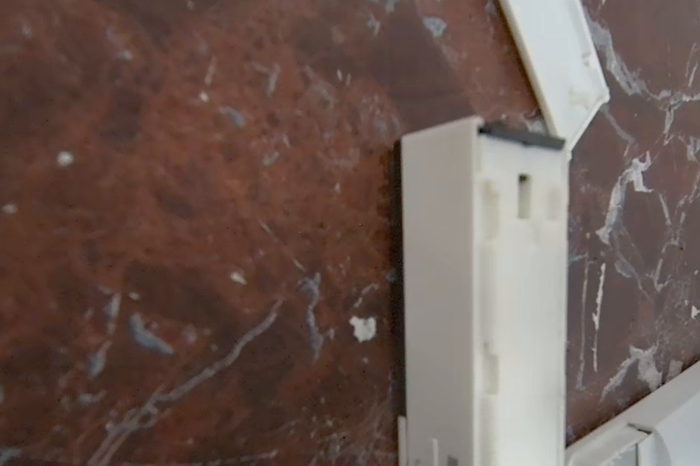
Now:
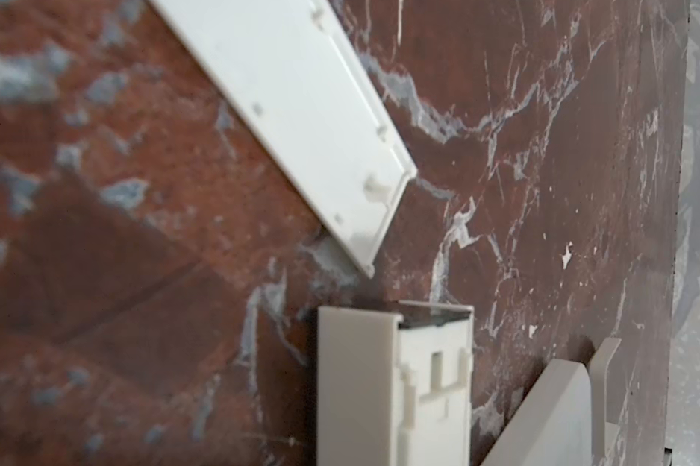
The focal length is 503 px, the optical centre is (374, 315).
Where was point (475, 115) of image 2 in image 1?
[657, 85]
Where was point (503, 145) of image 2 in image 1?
[679, 122]
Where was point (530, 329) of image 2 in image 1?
[693, 309]
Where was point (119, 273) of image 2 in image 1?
[424, 71]
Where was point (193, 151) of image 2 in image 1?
[471, 18]
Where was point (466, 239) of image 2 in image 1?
[640, 185]
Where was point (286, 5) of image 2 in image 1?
out of view
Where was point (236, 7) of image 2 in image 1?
out of view
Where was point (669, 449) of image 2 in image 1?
out of view
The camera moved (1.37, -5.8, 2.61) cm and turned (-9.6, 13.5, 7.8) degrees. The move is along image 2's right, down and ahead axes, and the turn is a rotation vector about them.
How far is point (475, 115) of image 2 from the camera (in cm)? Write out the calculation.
Match in image 1: (657, 85)
Lens distortion: small, but non-square pixels can throw off triangulation
Depth ≈ 14.8 cm
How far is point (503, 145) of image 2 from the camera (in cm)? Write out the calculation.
Match in image 1: (679, 122)
Lens distortion: small, but non-square pixels can throw off triangulation
Depth ≈ 16.5 cm
